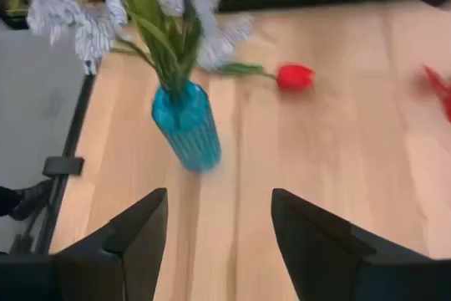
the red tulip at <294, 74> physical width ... 0.042m.
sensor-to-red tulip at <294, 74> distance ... 0.334m.
